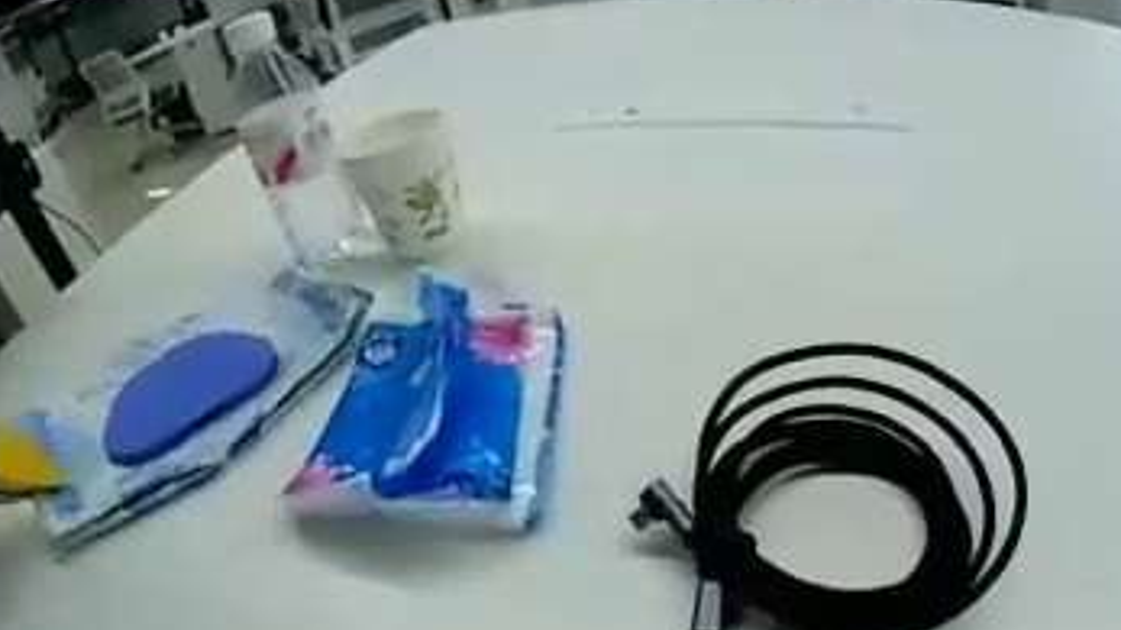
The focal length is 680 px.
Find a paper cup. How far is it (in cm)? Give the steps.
Location: (402, 156)
Opposite edges: (363, 200), (455, 169)
Size in the image = sqrt((455 - 363)^2 + (200 - 169)^2) = 97 px
Physical size ≈ 5.8 cm
Depth = focal length * physical size / size in the image = 680 * 5.8 / 97 = 40.7 cm
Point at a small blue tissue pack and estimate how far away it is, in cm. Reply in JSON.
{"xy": [437, 434], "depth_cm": 26.7}
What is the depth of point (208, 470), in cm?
31.9
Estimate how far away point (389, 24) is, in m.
2.726
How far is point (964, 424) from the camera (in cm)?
22.0
